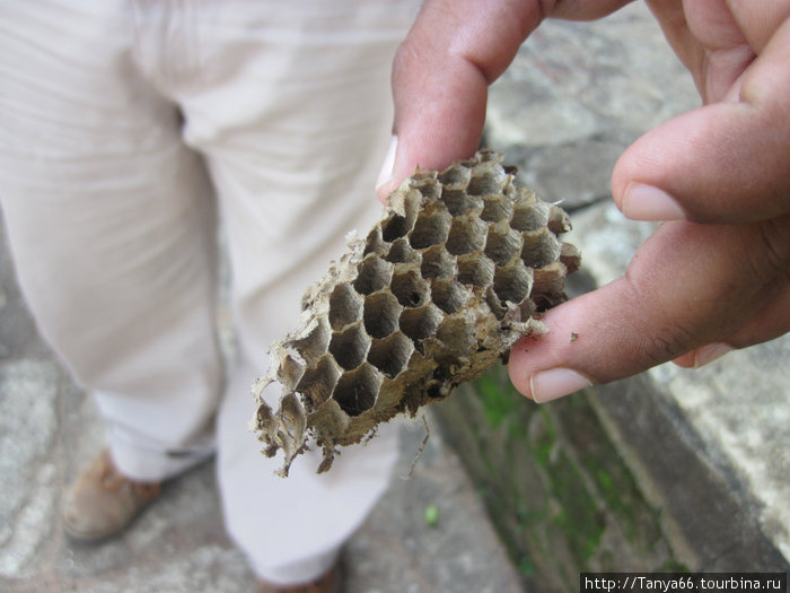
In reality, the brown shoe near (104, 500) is 11 cm wide.
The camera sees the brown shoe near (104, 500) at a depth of 161 cm.
